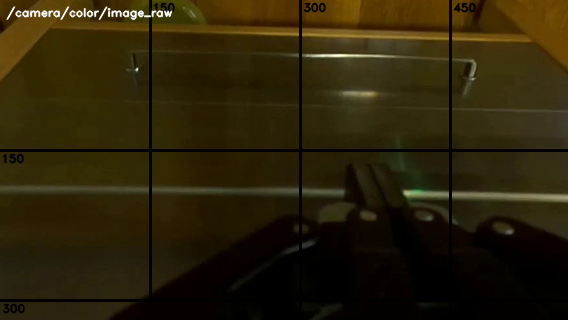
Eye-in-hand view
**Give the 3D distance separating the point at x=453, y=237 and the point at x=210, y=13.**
Around 0.947 meters, point to point.

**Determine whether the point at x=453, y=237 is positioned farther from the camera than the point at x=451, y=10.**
no

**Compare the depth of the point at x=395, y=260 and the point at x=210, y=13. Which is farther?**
I'd go with the point at x=210, y=13.

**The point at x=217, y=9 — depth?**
Close to 0.981 meters.

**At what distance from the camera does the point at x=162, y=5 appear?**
0.948 meters.

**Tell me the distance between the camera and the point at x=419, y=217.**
Close to 0.128 meters.

